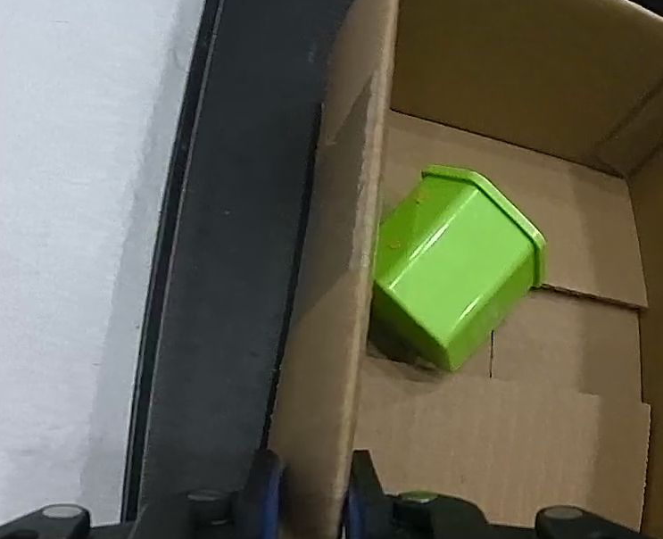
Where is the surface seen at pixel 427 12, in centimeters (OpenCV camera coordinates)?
(3.4, -9.2, 22.4)

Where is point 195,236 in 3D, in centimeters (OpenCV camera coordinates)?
(-5.2, -1.3, 25.1)

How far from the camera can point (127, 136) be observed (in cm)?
26.0

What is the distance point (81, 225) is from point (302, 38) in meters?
0.135

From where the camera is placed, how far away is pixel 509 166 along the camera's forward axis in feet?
0.923

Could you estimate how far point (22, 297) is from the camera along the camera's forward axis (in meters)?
0.227

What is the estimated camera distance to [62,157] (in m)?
0.250

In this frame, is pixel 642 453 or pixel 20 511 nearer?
pixel 20 511

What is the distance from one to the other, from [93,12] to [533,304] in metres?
0.235

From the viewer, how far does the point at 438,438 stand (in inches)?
8.99

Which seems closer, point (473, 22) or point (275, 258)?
point (473, 22)

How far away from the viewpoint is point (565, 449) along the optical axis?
0.240m

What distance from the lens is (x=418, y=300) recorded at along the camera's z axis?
0.205 metres

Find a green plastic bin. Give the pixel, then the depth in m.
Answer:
[455,280], 0.208 m

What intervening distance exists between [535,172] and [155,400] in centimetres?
18.6

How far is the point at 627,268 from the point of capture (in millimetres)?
277

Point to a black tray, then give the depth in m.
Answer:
[223, 213], 0.258 m

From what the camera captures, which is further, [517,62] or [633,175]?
[633,175]

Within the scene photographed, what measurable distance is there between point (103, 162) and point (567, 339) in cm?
20.2
